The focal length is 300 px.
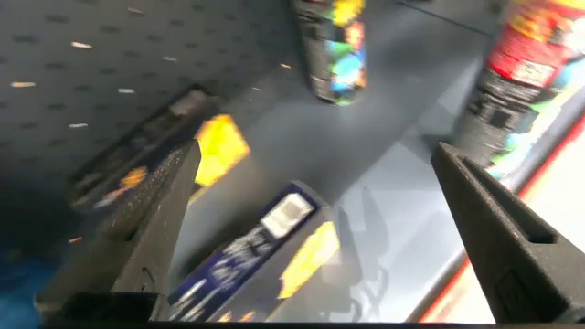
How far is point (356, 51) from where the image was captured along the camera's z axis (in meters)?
0.35

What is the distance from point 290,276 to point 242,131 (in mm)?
226

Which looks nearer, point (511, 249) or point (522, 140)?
point (511, 249)

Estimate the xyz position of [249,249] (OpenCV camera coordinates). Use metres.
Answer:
(-0.032, 0.059, 0.219)

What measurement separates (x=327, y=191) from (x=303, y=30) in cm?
19.0

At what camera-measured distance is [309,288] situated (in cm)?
29.6

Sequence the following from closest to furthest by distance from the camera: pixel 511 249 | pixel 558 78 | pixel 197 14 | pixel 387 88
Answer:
pixel 511 249 < pixel 558 78 < pixel 197 14 < pixel 387 88

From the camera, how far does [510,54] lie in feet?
0.66

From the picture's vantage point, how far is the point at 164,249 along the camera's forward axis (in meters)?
0.09

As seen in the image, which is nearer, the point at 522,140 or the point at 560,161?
the point at 522,140

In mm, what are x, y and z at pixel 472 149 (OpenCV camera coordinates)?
(168, -18, 279)

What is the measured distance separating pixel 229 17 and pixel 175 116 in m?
0.12

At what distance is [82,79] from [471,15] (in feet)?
1.68

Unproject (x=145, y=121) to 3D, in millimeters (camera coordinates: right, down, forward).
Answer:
(-157, -51, 321)

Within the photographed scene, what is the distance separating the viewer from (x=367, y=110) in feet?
1.29

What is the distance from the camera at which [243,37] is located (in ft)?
1.13

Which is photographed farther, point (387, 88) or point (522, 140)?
point (387, 88)

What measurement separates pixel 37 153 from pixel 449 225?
400mm

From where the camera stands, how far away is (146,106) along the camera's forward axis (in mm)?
317

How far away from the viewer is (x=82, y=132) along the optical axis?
28.9 centimetres

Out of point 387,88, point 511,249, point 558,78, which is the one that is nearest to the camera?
point 511,249

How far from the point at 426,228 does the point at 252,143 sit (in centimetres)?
23.3

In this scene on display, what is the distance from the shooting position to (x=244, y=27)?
1.111 ft
